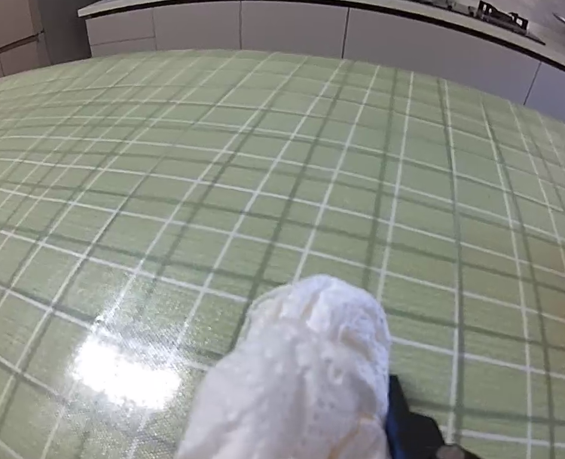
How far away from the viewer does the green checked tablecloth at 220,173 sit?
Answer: It's 21.3 cm away.
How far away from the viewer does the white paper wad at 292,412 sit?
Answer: It's 7.1 cm away.
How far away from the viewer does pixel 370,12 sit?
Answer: It's 116.8 cm away.
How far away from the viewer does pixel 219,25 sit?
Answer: It's 137.2 cm away.
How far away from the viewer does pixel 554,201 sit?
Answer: It's 21.0 cm away.
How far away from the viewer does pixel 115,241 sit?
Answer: It's 17.6 cm away.
